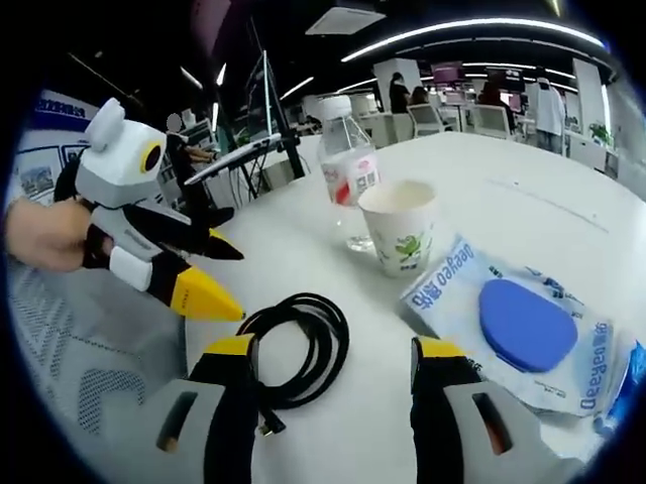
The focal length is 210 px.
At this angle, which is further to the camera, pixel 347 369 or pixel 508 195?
pixel 508 195

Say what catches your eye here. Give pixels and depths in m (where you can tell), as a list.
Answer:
- cable [298, 348]
- cup [402, 227]: 0.162 m
- packet [515, 323]
- bottle [348, 176]: 0.200 m

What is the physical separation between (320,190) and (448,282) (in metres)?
0.376

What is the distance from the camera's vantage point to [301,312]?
192 mm

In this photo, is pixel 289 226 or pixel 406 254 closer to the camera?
pixel 406 254

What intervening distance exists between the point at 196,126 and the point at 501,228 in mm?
5032

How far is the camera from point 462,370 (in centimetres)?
6.1

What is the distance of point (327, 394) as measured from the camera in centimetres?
12.7

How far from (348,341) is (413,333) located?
5.2 cm

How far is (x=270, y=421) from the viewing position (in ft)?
0.352

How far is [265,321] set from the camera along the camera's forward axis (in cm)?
19.1

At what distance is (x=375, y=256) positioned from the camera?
0.242 metres

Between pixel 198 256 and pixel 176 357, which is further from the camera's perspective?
pixel 198 256

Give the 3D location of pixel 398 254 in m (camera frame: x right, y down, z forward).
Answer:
(0.058, 0.008, 0.182)

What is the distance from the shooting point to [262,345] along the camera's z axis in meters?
0.177

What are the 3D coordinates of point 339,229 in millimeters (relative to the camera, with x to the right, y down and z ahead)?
(11, -23, 313)

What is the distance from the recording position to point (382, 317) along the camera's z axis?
17.4cm

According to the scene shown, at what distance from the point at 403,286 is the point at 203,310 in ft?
0.558
